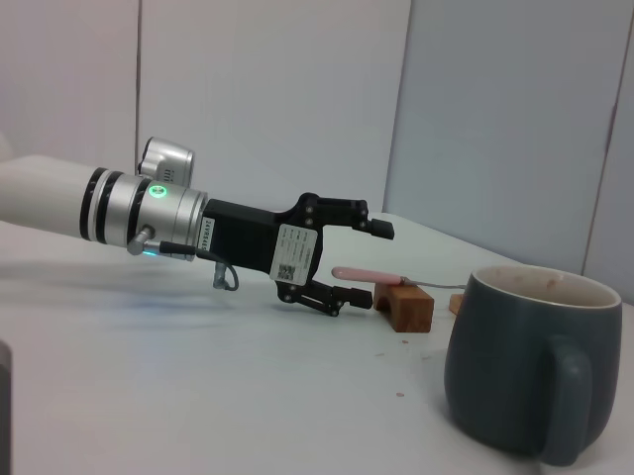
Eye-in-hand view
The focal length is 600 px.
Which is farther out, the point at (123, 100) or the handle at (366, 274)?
the point at (123, 100)
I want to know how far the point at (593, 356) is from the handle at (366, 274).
22.3 centimeters
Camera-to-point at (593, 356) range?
29.8 centimeters
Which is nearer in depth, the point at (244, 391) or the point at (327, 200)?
the point at (244, 391)
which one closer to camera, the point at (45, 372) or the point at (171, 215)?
the point at (45, 372)
